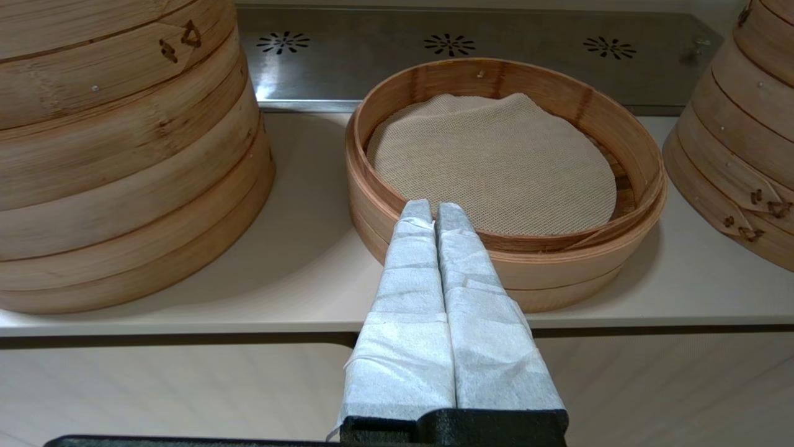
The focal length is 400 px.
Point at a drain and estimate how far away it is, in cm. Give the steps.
Pixel: (618, 48)
Edges: (583, 44), (635, 51)
Size in pixels = sqrt((635 - 583)^2 + (51 - 44)^2) = 52 px
True size ≈ 7.7 cm
Depth = focal length * true size / size in pixels = 400 * 7.7 / 52 = 59.2 cm
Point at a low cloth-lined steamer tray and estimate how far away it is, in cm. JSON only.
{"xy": [555, 269], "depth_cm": 26.1}
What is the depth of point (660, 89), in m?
0.537
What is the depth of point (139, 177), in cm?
26.2
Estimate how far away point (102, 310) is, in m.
0.319
